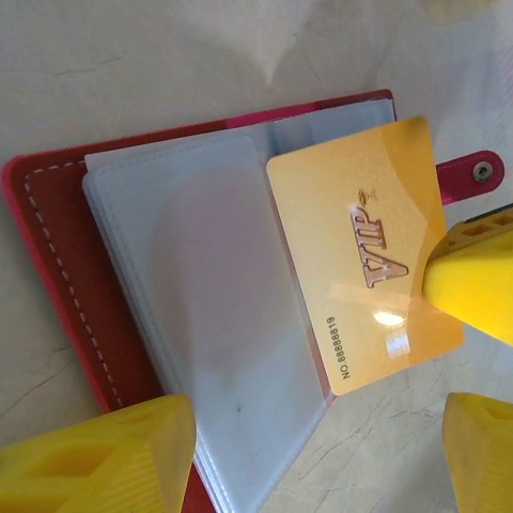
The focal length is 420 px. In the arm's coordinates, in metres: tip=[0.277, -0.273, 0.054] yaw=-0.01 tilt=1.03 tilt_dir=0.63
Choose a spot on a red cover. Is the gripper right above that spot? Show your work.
Red cover: at (41, 182)
Where the gripper would land: (239, 400)
Offset right in the image ~ -0.045 m
Offset up in the image ~ 0.049 m
Image right, in the arm's axes = (cos(yaw), sin(yaw)) = (cos(-0.01), sin(-0.01)) = (1.000, -0.010)
Image up, in the arm's axes = (-sin(yaw), cos(yaw)) = (0.010, 1.000)
Move = offset right * image right + offset up * image up = -0.045 * (1.000, -0.010) + 0.049 * (0.010, 1.000) = (-0.045, 0.049) m
Goal = tip + move = (0.277, -0.273) + (-0.045, 0.049) = (0.232, -0.224) m
Distance to move = sqrt((-0.045)**2 + 0.049**2) = 0.067 m
Lined up (within 0.02 m)? 0.067 >= 0.02, so no
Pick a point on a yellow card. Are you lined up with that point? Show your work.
Yellow card: at (357, 197)
Where the gripper would land: (239, 400)
Offset right in the image ~ 0.035 m
Offset up in the image ~ 0.057 m
Image right, in the arm's axes = (cos(yaw), sin(yaw)) = (cos(-0.01), sin(-0.01)) = (1.000, -0.010)
Image up, in the arm's axes = (-sin(yaw), cos(yaw)) = (0.010, 1.000)
Move = offset right * image right + offset up * image up = 0.035 * (1.000, -0.010) + 0.057 * (0.010, 1.000) = (0.036, 0.057) m
Goal = tip + move = (0.277, -0.273) + (0.036, 0.057) = (0.313, -0.216) m
Distance to move = sqrt(0.036**2 + 0.057**2) = 0.067 m
Lined up (within 0.02 m)? 0.067 >= 0.02, so no
